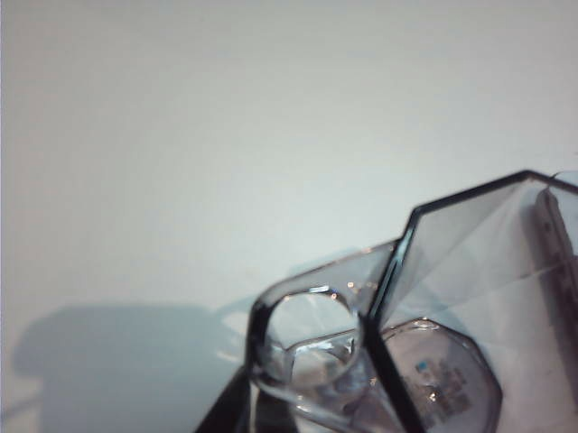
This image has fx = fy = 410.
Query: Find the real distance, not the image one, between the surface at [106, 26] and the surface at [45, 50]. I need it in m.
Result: Approximately 0.042 m.
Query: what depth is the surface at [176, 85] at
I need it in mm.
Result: About 256 mm.
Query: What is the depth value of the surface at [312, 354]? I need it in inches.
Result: The camera is 7.3 in from the surface at [312, 354].
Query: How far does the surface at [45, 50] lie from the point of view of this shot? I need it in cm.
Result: I'd say 27.0 cm.
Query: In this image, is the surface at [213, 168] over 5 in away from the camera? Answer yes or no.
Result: yes
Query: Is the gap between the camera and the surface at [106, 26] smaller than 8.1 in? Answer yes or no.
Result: no
